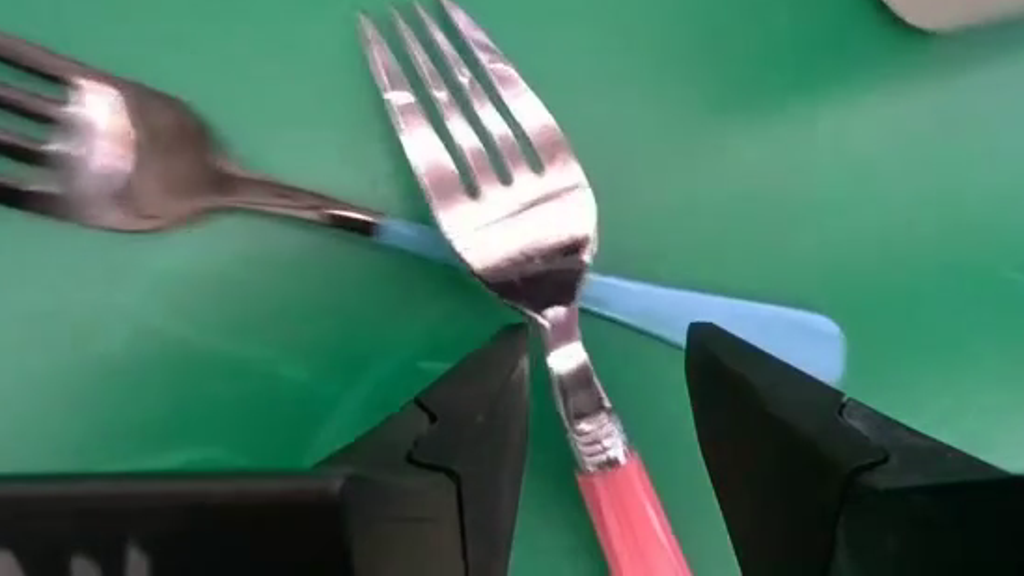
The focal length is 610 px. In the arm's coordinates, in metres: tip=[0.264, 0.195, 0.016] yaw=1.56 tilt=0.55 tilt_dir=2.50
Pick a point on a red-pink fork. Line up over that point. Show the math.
Red-pink fork: at (549, 260)
Going straight down, the gripper lands at: (590, 347)
Offset right in the image ≈ -0.009 m
Offset up in the image ≈ 0.017 m
Image right, in the arm's axes = (cos(yaw), sin(yaw)) = (cos(1.56), sin(1.56)) = (0.011, 1.000)
Image up, in the arm's axes = (-sin(yaw), cos(yaw)) = (-1.000, 0.011)
Move = offset right · image right + offset up · image up = -0.009 · (0.011, 1.000) + 0.017 · (-1.000, 0.011) = (-0.017, -0.009) m
New position = tip + move = (0.264, 0.195) + (-0.017, -0.009) = (0.247, 0.186) m
Length of the move = √((-0.017)² + (-0.009)²) = 0.019 m
Lined up to begin with (within 0.02 m)? 0.019 < 0.02, so yes
